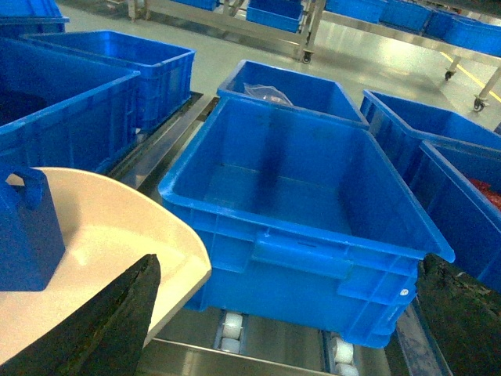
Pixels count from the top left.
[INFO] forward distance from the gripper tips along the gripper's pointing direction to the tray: 0.141 m
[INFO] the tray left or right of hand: left
